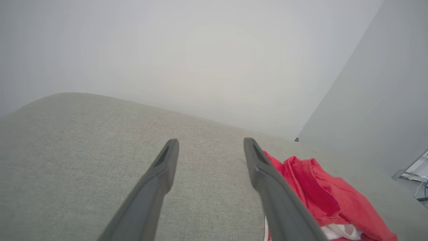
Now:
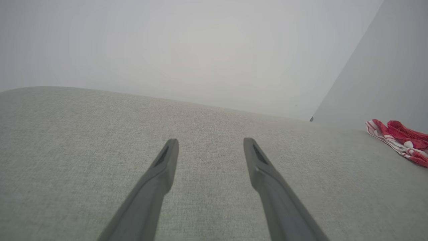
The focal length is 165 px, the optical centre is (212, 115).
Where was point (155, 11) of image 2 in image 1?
[175, 44]
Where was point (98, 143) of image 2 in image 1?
[137, 136]
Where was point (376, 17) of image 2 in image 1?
[350, 60]
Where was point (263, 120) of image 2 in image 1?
[250, 134]
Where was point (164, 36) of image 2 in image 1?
[180, 63]
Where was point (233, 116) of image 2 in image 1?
[228, 129]
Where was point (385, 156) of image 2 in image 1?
[344, 169]
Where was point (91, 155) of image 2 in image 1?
[134, 143]
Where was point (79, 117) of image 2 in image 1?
[121, 119]
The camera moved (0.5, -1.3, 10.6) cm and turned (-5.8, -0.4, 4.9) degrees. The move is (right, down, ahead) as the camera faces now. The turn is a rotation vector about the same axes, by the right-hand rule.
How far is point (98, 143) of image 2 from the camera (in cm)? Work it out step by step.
Match in image 1: (137, 136)
Lens distortion: small
Without the rotation = (137, 136) rotated by (5.8, 0.4, -4.9) degrees = (140, 125)
Parallax in x = 140 - 98 = 42 px
Pixels from centre = 140 - 212 = -72 px
Depth = (focal length × move right - pixels from centre × move ahead) / parallax = (165 × 0.5 - (-72) × 10.6) / 42 = (82.5 - (-763.2)) / 42 = 845.7 / 42 = 20.1 cm
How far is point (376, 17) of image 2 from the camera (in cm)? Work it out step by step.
Match in image 1: (350, 60)
Lens distortion: too large to triangulate
Estimated depth ≈ 47.5 cm
